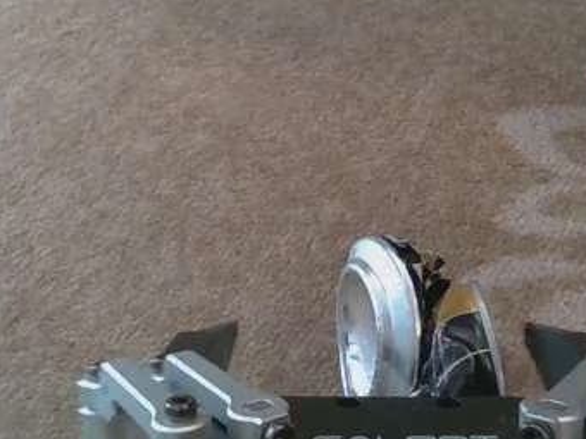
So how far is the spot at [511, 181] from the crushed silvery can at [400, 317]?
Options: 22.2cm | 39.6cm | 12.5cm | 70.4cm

12.5cm

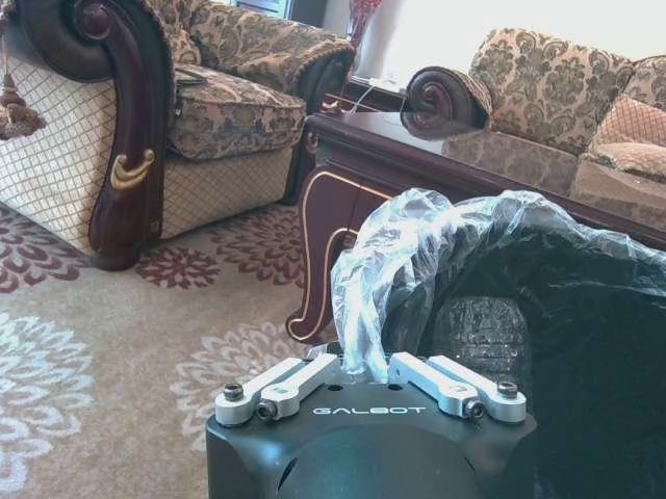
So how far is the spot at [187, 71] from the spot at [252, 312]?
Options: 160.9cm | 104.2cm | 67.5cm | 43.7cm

67.5cm

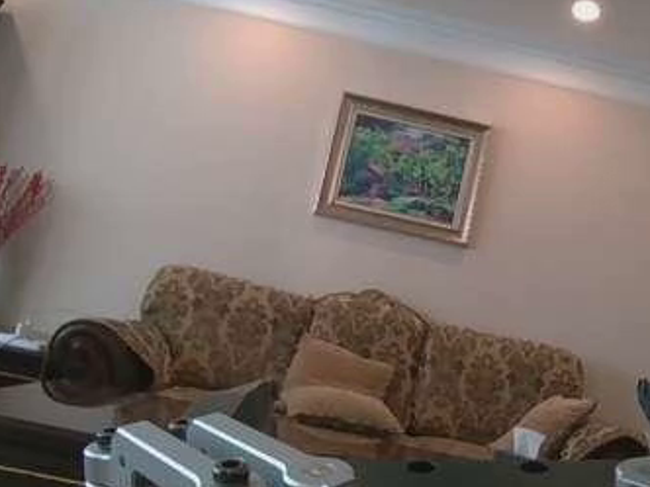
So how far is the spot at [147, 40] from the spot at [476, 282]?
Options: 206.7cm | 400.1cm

206.7cm

